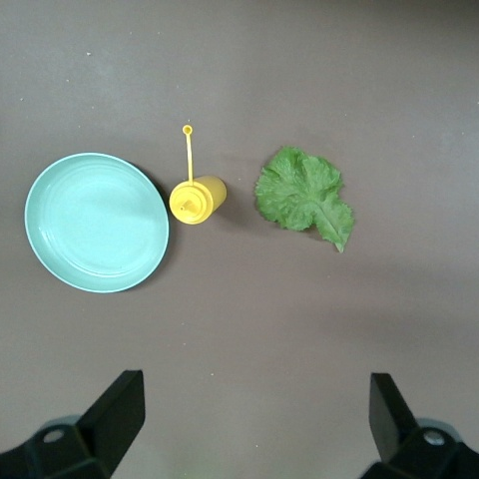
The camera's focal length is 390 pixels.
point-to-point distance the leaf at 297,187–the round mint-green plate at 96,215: 0.292 m
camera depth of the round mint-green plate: 0.552 m
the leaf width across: 0.137 m
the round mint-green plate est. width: 0.198 m
